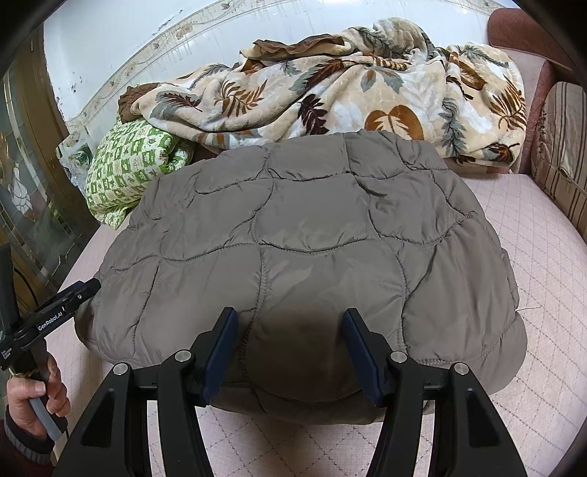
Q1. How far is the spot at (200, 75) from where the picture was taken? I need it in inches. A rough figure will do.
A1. ~18 in

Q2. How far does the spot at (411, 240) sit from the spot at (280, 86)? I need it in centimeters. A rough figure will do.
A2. ~41 cm

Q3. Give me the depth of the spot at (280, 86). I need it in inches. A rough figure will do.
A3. ~15 in

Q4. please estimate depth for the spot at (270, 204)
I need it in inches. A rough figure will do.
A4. ~7 in

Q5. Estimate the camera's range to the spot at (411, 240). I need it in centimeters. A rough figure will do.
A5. ~16 cm

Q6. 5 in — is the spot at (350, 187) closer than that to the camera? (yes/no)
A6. No

